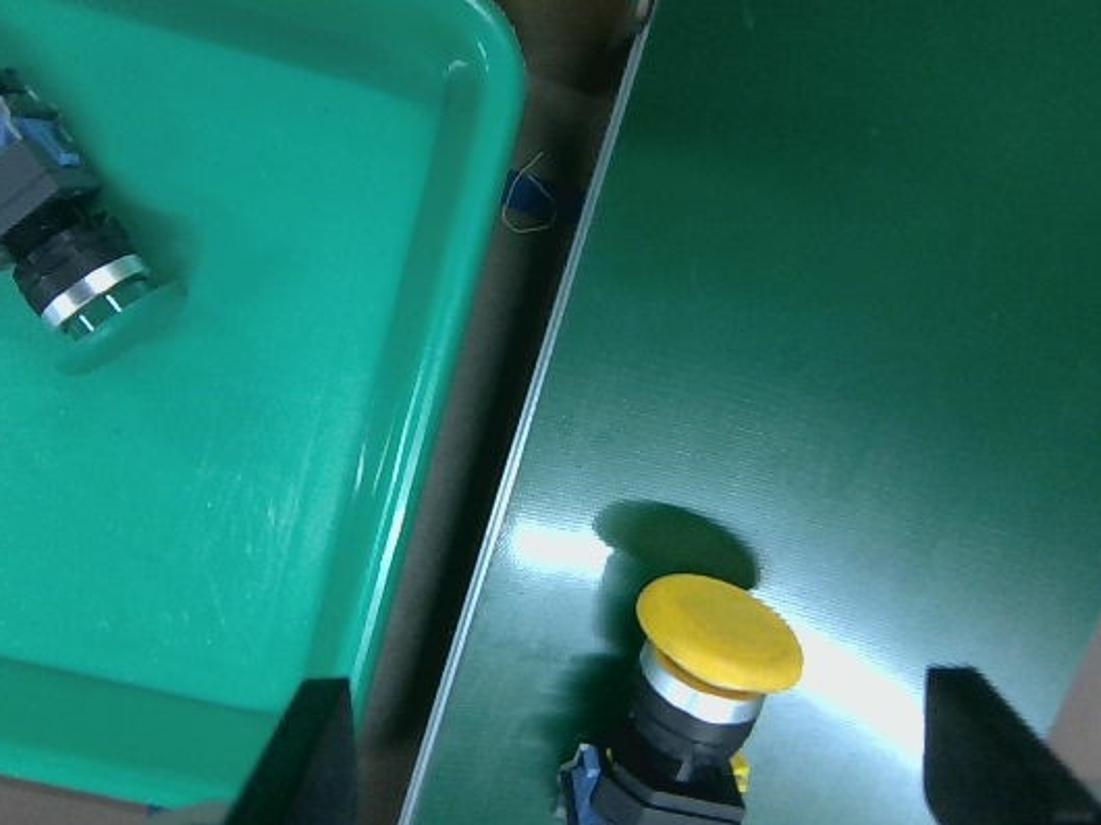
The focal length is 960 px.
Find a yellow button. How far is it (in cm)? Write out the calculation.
Pixel: (719, 634)
Endpoints: (641, 594), (800, 674)
Size in the image = √((800 − 641)² + (674 − 594)²) = 178 px
Physical size ≈ 3.9 cm
Distance = focal length × physical size ÷ size in the image = 960 × 3.9 ÷ 178 = 21.0 cm
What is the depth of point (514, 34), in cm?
24.3
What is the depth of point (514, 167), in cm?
27.3
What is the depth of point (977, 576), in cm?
23.2
